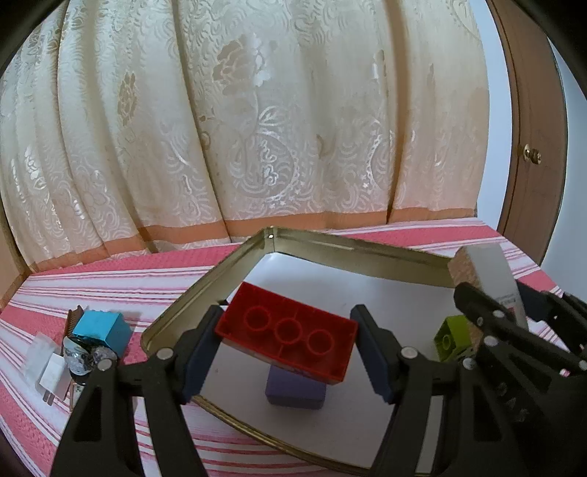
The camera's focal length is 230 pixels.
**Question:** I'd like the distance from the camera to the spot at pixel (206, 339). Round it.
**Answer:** 3 inches

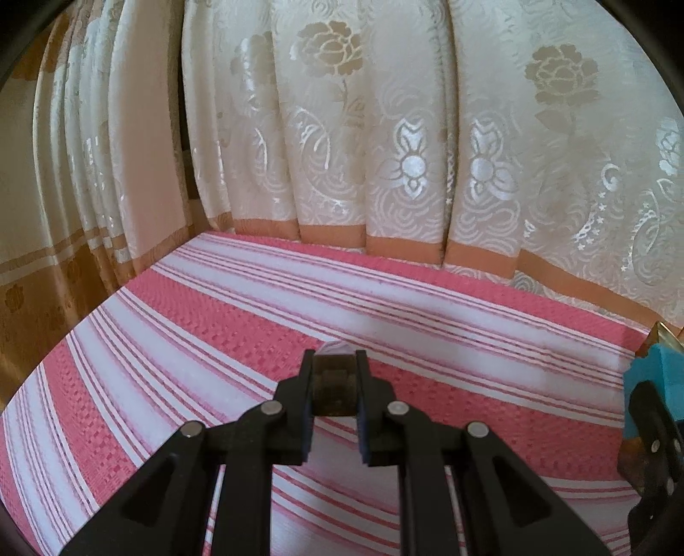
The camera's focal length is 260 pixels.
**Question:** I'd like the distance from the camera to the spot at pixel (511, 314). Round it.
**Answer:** 9 inches

